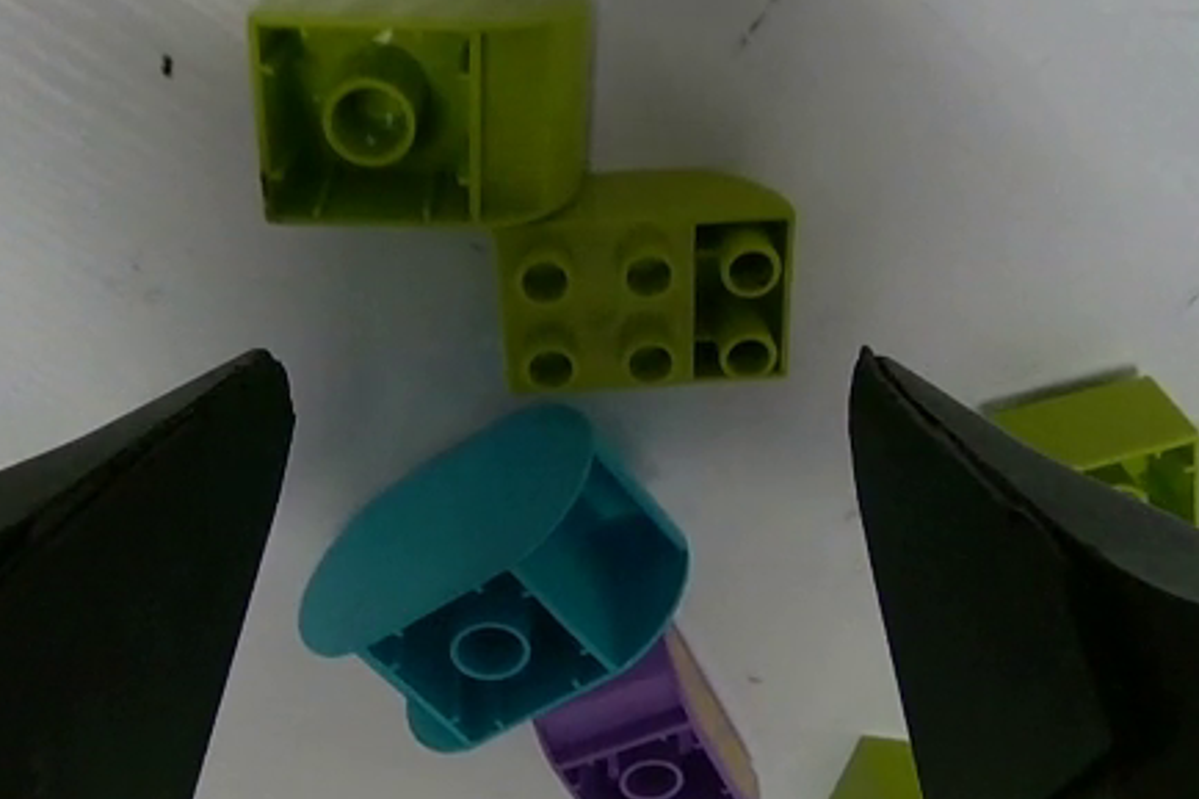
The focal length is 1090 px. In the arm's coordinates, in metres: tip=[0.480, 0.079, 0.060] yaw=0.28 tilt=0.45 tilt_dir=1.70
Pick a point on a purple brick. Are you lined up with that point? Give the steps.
Purple brick: pixel (647, 750)
Where the gripper would land: (563, 293)
Error right in the picture ~ 0.017 m
Error up in the picture ~ -0.109 m
Picture right, in the arm's axes = (cos(yaw), sin(yaw)) = (cos(0.28), sin(0.28)) = (0.961, 0.276)
Picture up, in the arm's axes = (-sin(yaw), cos(yaw)) = (-0.276, 0.961)
Move = error right * picture right + error up * picture up = 0.017 * (0.961, 0.276) + (-0.109) * (-0.276, 0.961) = (0.046, -0.100) m
Target = tip + move = (0.480, 0.079) + (0.046, -0.100) = (0.526, -0.021) m
Distance to move = sqrt(0.046**2 + (-0.100)**2) = 0.110 m
Lined up (within 0.02 m)? 0.110 >= 0.02, so no
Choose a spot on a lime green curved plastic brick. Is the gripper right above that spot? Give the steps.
Lime green curved plastic brick: pixel (413, 100)
Where the gripper would land: (563, 293)
Error right in the picture ~ -0.021 m
Error up in the picture ~ 0.033 m
Picture right, in the arm's axes = (cos(yaw), sin(yaw)) = (cos(0.28), sin(0.28)) = (0.961, 0.276)
Picture up, in the arm's axes = (-sin(yaw), cos(yaw)) = (-0.276, 0.961)
Move = error right * picture right + error up * picture up = -0.021 * (0.961, 0.276) + 0.033 * (-0.276, 0.961) = (-0.029, 0.026) m
Target = tip + move = (0.480, 0.079) + (-0.029, 0.026) = (0.451, 0.105) m
Distance to move = sqrt((-0.029)**2 + 0.026**2) = 0.039 m
Lined up (within 0.02 m)? 0.039 >= 0.02, so no
